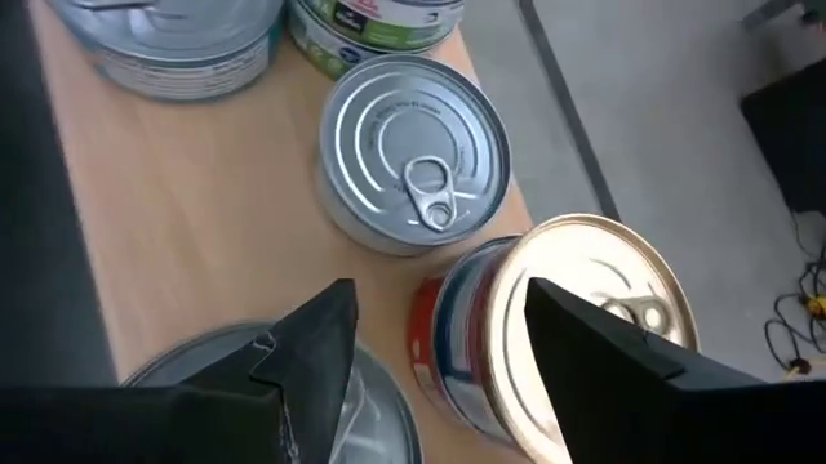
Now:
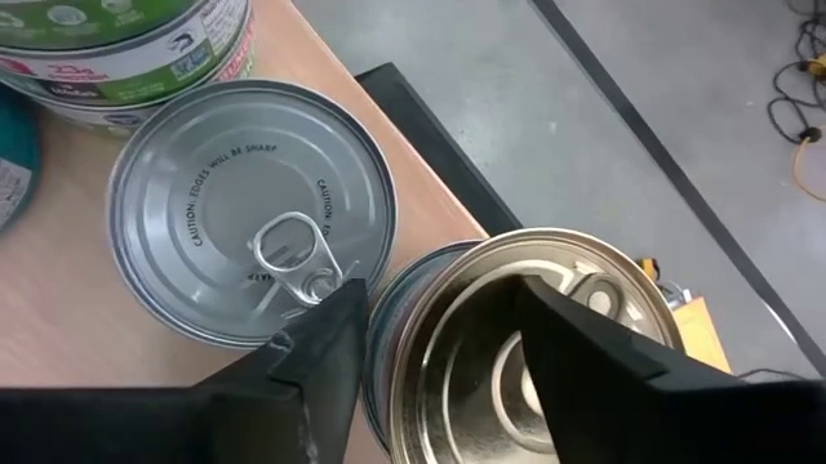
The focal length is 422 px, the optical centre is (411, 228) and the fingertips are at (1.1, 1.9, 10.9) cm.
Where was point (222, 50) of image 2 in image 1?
[436, 39]
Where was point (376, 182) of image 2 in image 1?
[496, 166]
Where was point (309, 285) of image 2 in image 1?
[431, 210]
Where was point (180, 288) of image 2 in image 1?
[349, 168]
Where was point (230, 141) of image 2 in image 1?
[415, 95]
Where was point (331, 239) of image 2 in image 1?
[456, 187]
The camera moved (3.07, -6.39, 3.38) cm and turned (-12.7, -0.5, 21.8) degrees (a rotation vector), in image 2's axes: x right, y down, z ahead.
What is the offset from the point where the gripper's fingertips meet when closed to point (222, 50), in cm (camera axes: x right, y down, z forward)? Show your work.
Match in image 1: (436, 39)
Lens distortion: small
Without the rotation = (436, 39) rotated by (12.7, 0.5, -21.8) degrees = (342, -81)
Parallax in y = -81 - 50 = -131 px
Pixels from centre = -81 - 228 = -309 px
Depth = (focal length × move down - pixels from centre × move ahead) / parallax = (422 × (-6.39) - (-309) × 3.38) / (-131) = (-2696.58 - (-1044.42)) / (-131) = -1652.16 / (-131) = 12.6 cm
Right of the camera = (x - centre x) × depth / focal length = (222 - 411) × 12.6 / 422 = -5.6 cm
Down from the camera = (y - centre y) × depth / focal length = (50 - 228) × 12.6 / 422 = -5.3 cm
From the fingertips = (right, down, depth) - fingertips = (-5.6, -5.3, 12.6) - (1.1, 1.9, 10.9) = (-6.7, -7.2, 1.7) cm
Between the fingers? no
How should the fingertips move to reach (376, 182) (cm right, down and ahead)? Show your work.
Match in image 1: (496, 166)
Lens distortion: small
Without the rotation = (496, 166) rotated by (12.7, 0.5, -21.8) degrees = (456, 37)
Parallax in y = 37 - 182 = -145 px
Pixels from centre = 37 - 228 = -191 px
Depth = (focal length × move down - pixels from centre × move ahead) / parallax = (422 × (-6.39) - (-191) × 3.38) / (-145) = (-2696.58 - (-645.58)) / (-145) = -2051 / (-145) = 14.1 cm
Right of the camera = (x - centre x) × depth / focal length = (376 - 411) × 14.1 / 422 = -1.2 cm
Down from the camera = (y - centre y) × depth / focal length = (182 - 228) × 14.1 / 422 = -1.5 cm
From the fingertips = (right, down, depth) - fingertips = (-1.2, -1.5, 14.1) - (1.1, 1.9, 10.9) = (-2.3, -3.4, 3.2) cm
Between the fingers? no
